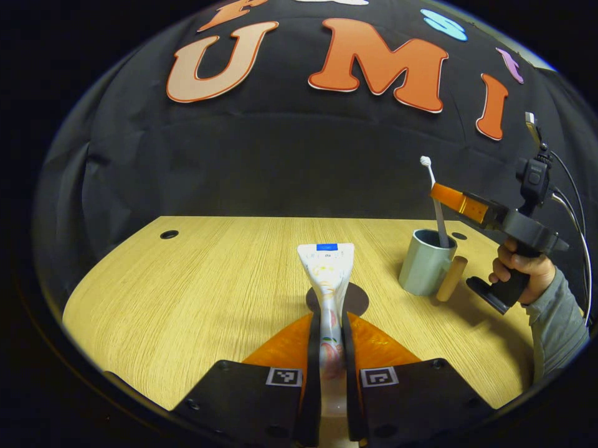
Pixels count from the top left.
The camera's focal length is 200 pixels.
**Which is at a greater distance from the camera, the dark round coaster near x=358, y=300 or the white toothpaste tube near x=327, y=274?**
The dark round coaster

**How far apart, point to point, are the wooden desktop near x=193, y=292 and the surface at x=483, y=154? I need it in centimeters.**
95.3cm

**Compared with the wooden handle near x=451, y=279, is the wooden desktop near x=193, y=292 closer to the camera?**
No

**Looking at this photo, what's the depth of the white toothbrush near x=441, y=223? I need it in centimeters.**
23.4cm

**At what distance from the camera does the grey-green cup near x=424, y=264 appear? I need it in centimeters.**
24.0cm

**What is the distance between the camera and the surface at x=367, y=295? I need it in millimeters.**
269mm

